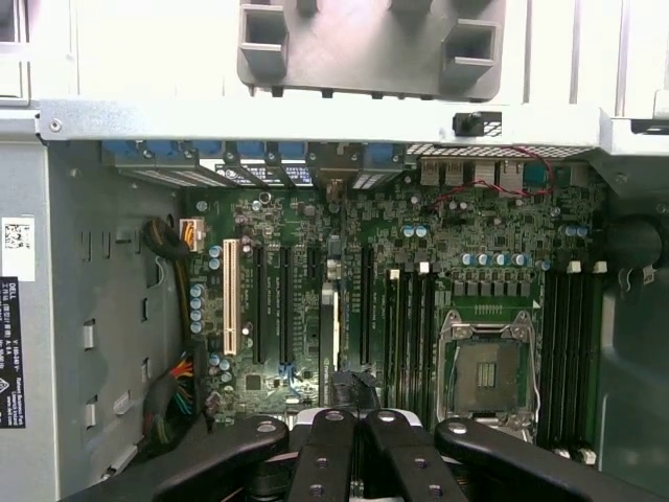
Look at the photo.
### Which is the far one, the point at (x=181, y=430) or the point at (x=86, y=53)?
the point at (x=86, y=53)

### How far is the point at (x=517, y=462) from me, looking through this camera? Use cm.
8.7 cm

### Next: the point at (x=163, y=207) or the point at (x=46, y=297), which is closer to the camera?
the point at (x=46, y=297)

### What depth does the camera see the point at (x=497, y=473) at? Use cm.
9.1 cm

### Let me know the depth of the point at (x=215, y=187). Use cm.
30.8 cm

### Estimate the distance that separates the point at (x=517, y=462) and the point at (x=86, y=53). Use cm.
39.1 cm

